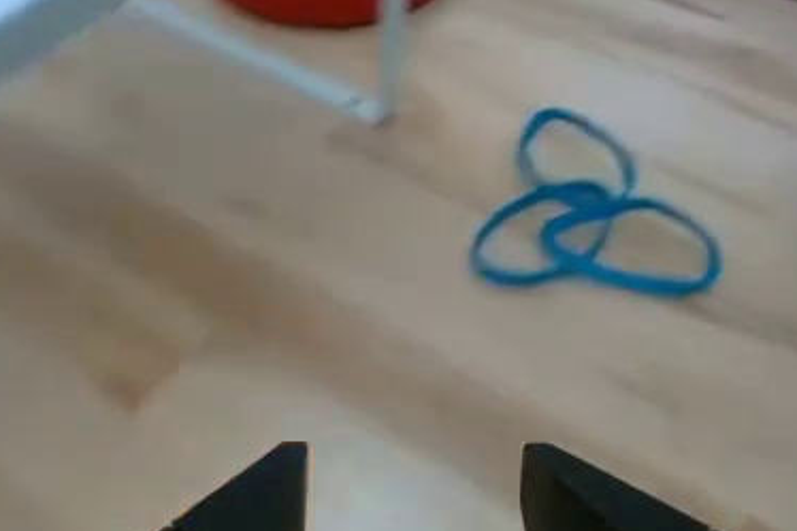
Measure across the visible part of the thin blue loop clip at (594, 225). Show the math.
Actual size ~ 8.5 cm
Edge pixels: (525, 194), (715, 281)
Apparent size = sqrt((715 - 525)**2 + (281 - 194)**2) = 209 px
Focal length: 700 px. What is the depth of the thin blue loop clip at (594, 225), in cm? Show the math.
Distance = focal length * actual size / apparent size = 700 * 8.5 / 209 = 28.5 cm
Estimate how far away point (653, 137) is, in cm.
32.5
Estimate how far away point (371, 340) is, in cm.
26.5
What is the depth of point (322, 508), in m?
0.23
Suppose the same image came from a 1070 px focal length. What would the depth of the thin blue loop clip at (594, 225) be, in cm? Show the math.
Distance = focal length * actual size / apparent size = 1070 * 8.5 / 209 = 43.5 cm
